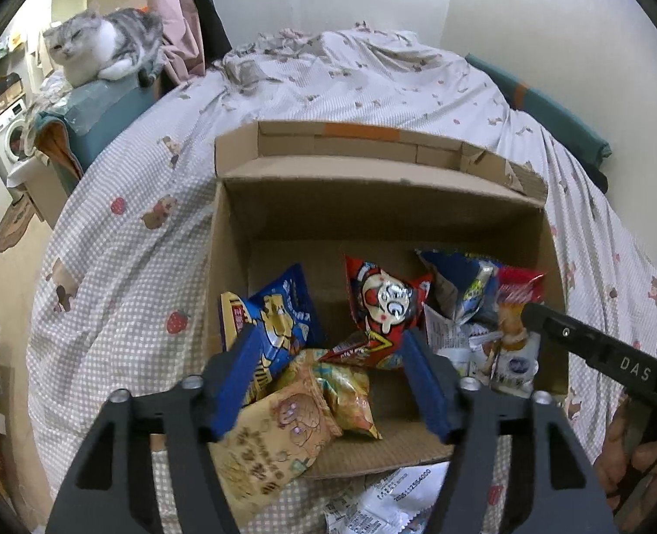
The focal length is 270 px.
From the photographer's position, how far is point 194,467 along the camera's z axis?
0.042 meters

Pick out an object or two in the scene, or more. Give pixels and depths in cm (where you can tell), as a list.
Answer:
- blue pack [281, 322]: 18.2 cm
- grey-white cat [103, 44]
- open cardboard box [229, 253]: 17.4 cm
- checked cover [124, 261]: 24.7 cm
- red cartoon pack [385, 313]: 18.1 cm
- tan biscuit pack [277, 435]: 12.3 cm

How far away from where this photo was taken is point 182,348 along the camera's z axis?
0.219 meters

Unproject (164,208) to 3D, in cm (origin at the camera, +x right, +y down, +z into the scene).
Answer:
(-20.0, -7.0, 27.5)

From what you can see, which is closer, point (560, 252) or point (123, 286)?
point (123, 286)

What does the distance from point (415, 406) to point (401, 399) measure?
0.016m

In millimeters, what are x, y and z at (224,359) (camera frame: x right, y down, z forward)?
(-37, 33, 87)

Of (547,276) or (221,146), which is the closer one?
(221,146)

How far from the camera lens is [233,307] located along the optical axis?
0.511ft

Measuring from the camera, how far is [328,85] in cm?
66.4

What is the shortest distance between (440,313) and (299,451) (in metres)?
0.160

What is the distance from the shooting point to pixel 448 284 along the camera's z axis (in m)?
0.223

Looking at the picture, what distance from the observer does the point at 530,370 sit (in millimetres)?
147

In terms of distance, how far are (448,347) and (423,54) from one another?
1177 mm

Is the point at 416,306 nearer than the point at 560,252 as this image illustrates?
Yes

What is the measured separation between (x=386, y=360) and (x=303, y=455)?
90 millimetres

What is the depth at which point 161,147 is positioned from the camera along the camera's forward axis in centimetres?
33.6

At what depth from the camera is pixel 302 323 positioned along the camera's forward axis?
0.206 meters
